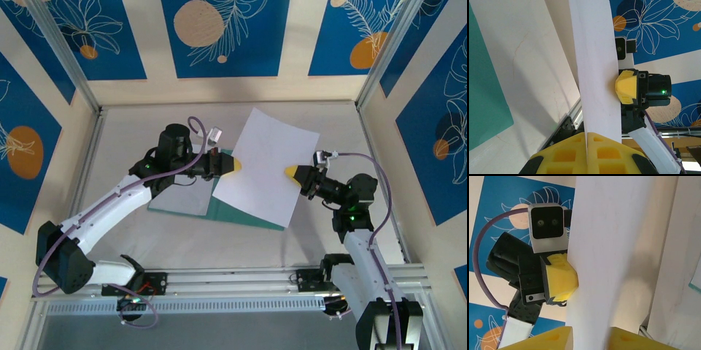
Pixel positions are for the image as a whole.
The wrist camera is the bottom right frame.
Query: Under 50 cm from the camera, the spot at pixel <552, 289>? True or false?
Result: True
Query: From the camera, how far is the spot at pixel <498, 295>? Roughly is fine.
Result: 84 cm
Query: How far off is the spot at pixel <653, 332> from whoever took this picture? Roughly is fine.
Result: 73 cm
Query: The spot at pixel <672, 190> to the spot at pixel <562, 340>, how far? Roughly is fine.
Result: 92 cm
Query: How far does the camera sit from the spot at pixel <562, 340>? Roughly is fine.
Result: 8 cm
